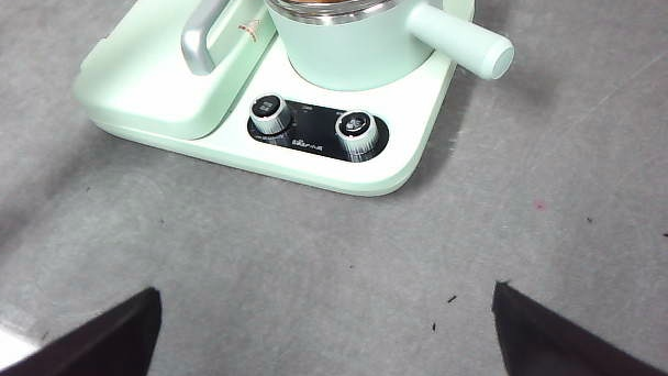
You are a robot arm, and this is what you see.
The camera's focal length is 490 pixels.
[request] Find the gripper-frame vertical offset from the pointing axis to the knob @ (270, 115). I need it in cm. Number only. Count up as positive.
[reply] -2.8
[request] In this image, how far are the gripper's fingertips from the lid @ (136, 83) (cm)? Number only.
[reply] 41.0
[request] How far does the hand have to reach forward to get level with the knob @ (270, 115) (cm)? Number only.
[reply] 31.6
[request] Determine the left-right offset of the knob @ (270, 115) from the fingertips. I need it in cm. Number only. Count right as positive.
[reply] -4.7
